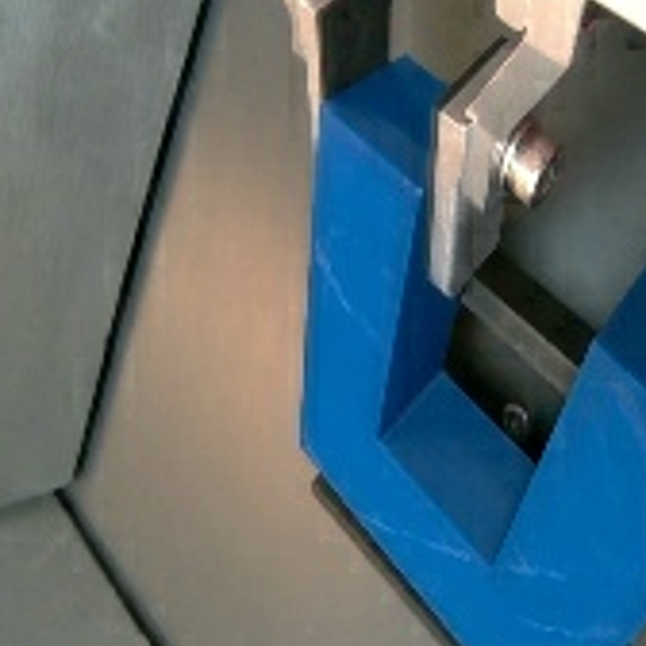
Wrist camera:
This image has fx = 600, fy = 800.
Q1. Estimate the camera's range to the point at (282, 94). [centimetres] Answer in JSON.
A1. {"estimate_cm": 26.1}

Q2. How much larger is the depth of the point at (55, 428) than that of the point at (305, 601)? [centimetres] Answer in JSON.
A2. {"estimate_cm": 7.2}

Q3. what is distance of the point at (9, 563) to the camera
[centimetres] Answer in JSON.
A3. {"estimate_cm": 35.5}

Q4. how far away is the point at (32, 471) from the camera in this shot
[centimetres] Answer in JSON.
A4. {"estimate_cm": 35.0}

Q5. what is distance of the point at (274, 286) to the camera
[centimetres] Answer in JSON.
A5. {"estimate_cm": 27.0}

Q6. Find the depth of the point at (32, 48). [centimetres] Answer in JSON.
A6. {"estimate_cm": 27.8}

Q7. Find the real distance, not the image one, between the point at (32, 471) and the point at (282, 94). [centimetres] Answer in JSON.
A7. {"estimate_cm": 21.9}

